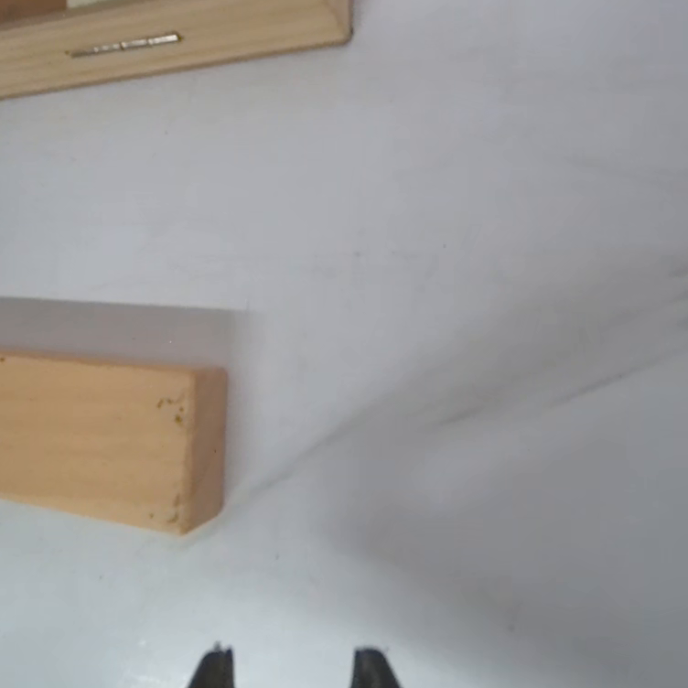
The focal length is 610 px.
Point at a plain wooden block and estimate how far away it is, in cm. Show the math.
Location: (97, 439)
Edge pixels: (36, 504), (49, 356)
Size in the image = √((49 − 36)² + (504 − 356)²) = 149 px
Physical size ≈ 2.8 cm
Depth = focal length × physical size ÷ size in the image = 610 × 2.8 ÷ 149 = 11.5 cm
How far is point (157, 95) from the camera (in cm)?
13.3
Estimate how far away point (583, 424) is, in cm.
10.4
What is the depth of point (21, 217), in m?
0.145
